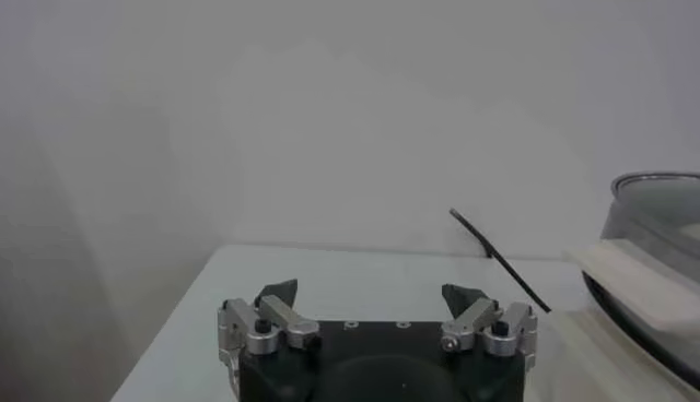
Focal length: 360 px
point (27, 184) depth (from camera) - 541 mm.
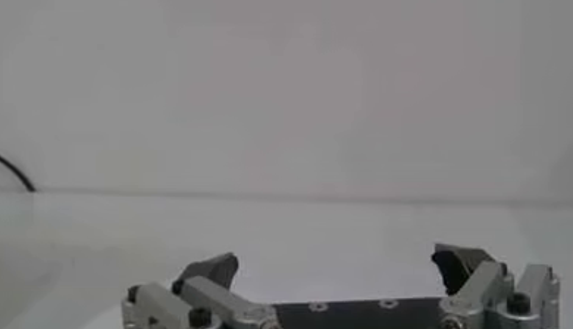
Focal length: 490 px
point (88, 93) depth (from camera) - 619 mm.
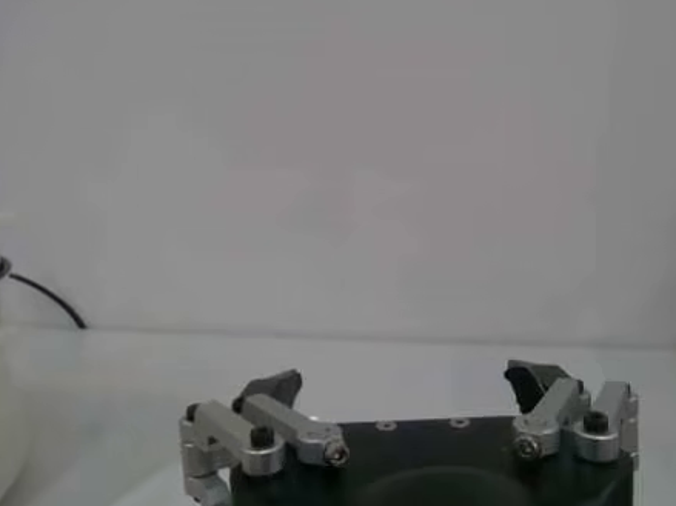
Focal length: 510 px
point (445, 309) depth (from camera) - 563 mm.
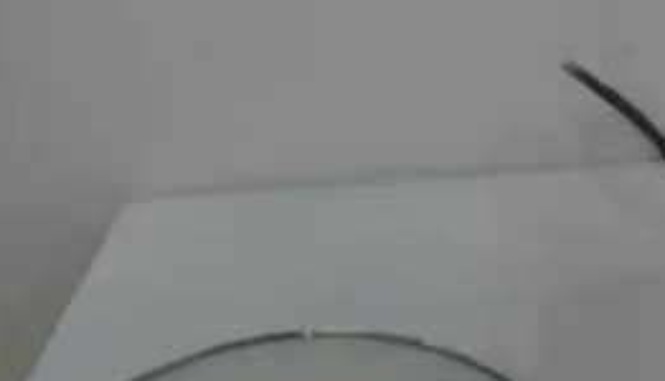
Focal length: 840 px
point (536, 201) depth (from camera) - 633 mm.
